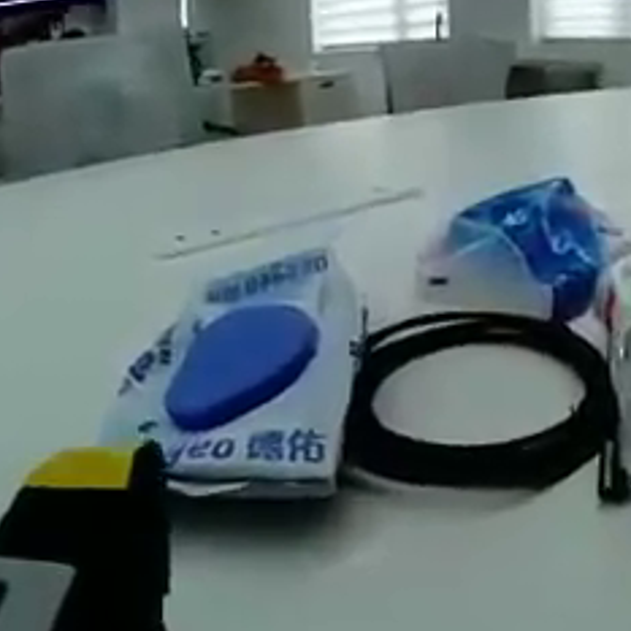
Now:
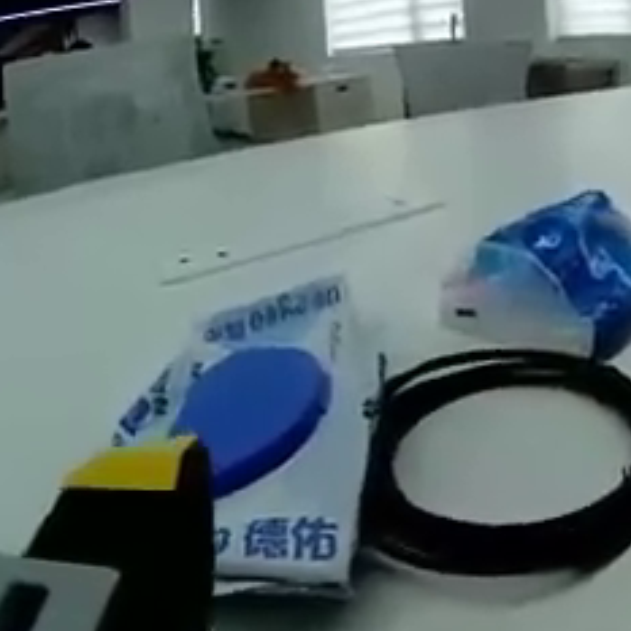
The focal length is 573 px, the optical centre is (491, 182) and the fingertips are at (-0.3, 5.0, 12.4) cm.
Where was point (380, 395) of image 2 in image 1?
[362, 343]
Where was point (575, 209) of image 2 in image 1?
[541, 193]
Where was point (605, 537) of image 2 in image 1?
[555, 461]
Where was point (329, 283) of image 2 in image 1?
[316, 253]
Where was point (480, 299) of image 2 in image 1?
[451, 269]
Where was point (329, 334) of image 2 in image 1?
[316, 294]
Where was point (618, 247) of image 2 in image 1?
[580, 229]
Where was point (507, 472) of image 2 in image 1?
[472, 409]
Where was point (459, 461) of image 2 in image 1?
[430, 398]
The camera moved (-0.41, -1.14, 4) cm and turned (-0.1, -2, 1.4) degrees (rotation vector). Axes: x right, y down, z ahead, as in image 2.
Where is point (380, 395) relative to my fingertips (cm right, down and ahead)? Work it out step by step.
Same point in image 1: (362, 343)
Lens distortion: too large to triangulate
Estimated depth: about 21.5 cm
Right of the camera: about -4.5 cm
Down from the camera: about 8.5 cm
Offset = (right, down, depth) - fingertips = (-4.5, 8.5, 21.5) - (-0.3, 5.0, 12.4) = (-4.2, 3.5, 9.1) cm
Between the fingers? no
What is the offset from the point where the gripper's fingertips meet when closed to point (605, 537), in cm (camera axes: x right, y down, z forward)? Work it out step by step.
Same point in image 1: (555, 461)
Lens distortion: too large to triangulate
Estimated depth: about 16.1 cm
Right of the camera: about 3.8 cm
Down from the camera: about 11.8 cm
Offset = (right, down, depth) - fingertips = (3.8, 11.8, 16.1) - (-0.3, 5.0, 12.4) = (4.1, 6.8, 3.7) cm
Between the fingers? no
